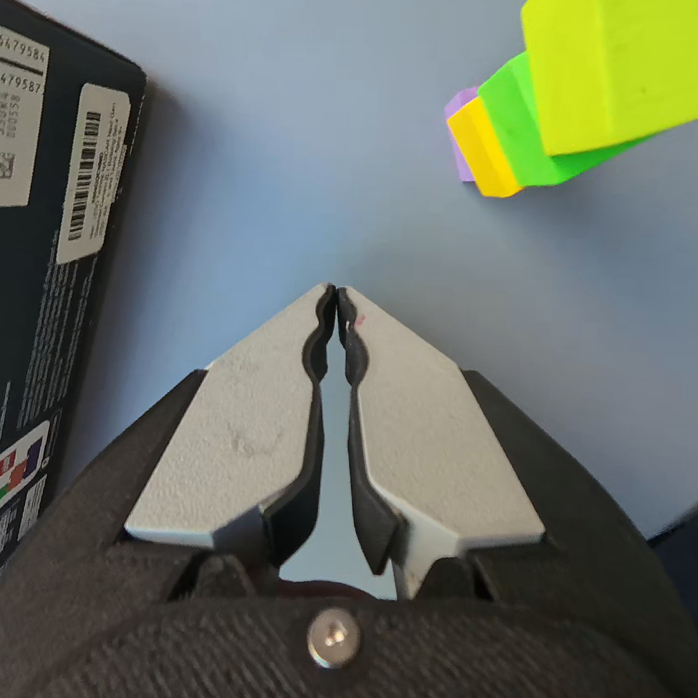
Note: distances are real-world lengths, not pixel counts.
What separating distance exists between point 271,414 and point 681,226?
0.164m

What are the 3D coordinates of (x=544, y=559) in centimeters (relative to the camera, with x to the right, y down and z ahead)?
(2.7, 2.9, 6.4)

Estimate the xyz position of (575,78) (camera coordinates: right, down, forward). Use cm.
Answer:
(3.4, -4.1, 6.6)

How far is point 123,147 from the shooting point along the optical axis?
0.144 metres

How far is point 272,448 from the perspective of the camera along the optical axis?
0.078 meters

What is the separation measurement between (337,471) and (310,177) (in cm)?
12.5

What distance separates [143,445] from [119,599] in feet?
0.087

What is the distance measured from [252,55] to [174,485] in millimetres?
142

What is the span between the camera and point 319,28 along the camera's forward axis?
0.141 meters

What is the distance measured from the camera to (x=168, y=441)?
79 millimetres

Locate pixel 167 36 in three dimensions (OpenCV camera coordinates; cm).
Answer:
(-6.2, -10.6, 14.2)

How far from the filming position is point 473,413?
0.283 feet

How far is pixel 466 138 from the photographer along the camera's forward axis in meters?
0.118

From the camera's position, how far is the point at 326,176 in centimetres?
15.7

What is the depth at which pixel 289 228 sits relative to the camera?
0.538ft

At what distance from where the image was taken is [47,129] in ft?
0.355
